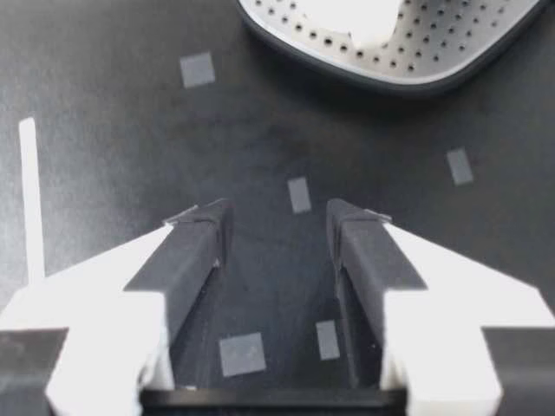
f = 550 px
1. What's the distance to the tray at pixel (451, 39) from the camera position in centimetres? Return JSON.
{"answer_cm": 28.6}
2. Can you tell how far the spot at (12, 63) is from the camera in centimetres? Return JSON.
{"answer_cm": 34.7}
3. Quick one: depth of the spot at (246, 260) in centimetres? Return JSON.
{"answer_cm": 30.3}
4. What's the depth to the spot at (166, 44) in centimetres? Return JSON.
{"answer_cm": 33.8}
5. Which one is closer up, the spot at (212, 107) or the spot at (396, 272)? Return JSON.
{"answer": "spot at (396, 272)"}
